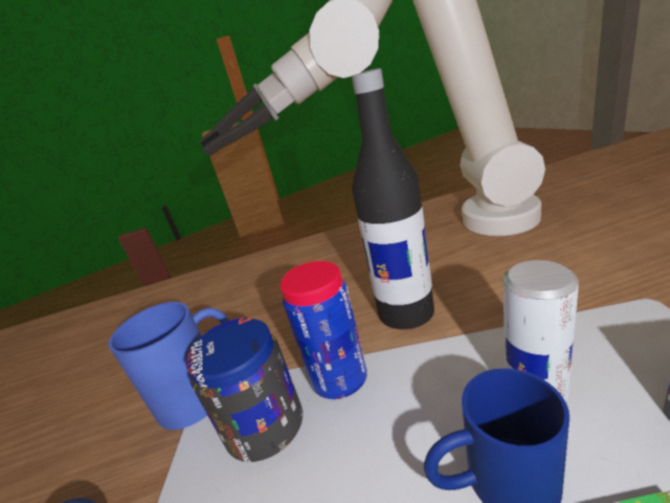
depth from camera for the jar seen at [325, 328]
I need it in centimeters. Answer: 35.8 centimetres
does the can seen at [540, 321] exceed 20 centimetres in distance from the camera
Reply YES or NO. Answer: YES
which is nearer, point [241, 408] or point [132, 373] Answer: Point [241, 408]
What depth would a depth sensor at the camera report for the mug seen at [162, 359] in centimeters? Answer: 38.0 centimetres
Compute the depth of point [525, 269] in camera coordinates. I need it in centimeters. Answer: 31.3 centimetres
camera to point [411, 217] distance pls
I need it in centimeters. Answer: 41.9 centimetres
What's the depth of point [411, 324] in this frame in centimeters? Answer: 48.0 centimetres
